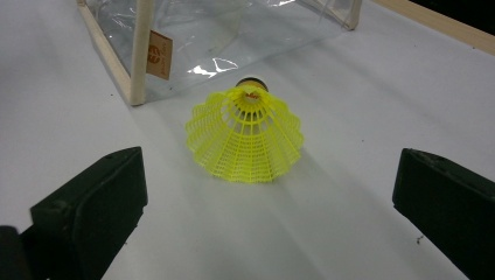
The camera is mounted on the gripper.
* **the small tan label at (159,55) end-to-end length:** 3.0 cm
